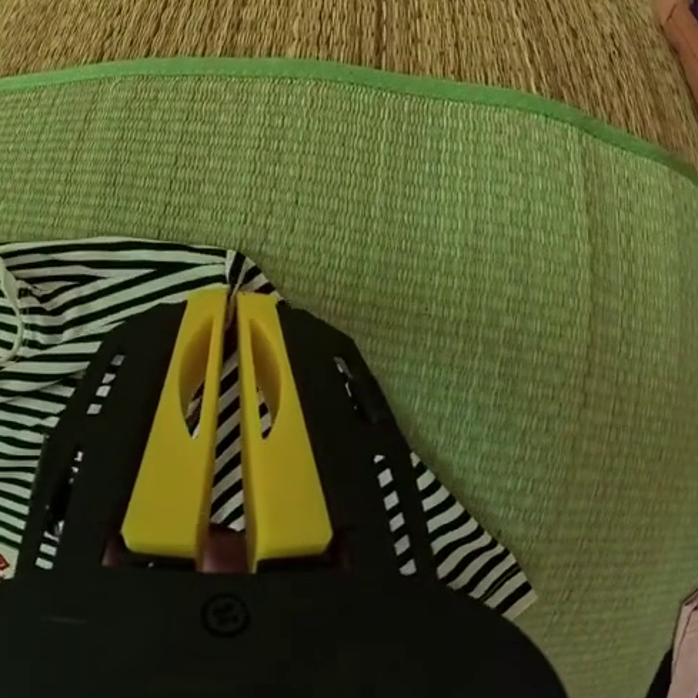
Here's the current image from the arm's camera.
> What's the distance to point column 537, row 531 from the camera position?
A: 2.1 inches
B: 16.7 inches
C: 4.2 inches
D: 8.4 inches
D
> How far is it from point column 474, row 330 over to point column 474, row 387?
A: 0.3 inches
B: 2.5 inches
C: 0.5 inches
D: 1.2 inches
D
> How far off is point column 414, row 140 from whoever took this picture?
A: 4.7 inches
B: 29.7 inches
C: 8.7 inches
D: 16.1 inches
C
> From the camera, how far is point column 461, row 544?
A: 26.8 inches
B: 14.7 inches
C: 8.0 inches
C
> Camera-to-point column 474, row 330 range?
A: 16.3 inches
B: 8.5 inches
B
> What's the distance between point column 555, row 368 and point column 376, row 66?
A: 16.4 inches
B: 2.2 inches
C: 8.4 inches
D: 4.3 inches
C
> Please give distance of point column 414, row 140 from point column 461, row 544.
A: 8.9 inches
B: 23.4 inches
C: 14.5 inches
A
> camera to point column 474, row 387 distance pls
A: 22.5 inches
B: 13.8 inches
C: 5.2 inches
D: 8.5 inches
D
